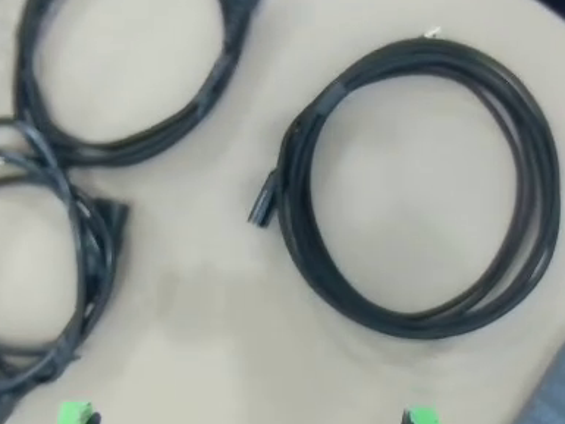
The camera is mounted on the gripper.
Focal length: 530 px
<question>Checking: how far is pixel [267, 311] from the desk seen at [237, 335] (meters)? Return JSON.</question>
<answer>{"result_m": 0.023}</answer>
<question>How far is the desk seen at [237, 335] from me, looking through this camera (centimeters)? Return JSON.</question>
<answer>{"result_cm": 30.7}</answer>
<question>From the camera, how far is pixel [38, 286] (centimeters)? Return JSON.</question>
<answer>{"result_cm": 31.5}</answer>
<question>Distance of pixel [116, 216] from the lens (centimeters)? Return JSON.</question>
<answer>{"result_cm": 29.5}</answer>
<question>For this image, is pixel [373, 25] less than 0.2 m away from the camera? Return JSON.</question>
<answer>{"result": false}</answer>
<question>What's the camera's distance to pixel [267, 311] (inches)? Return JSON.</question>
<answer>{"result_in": 12.1}</answer>
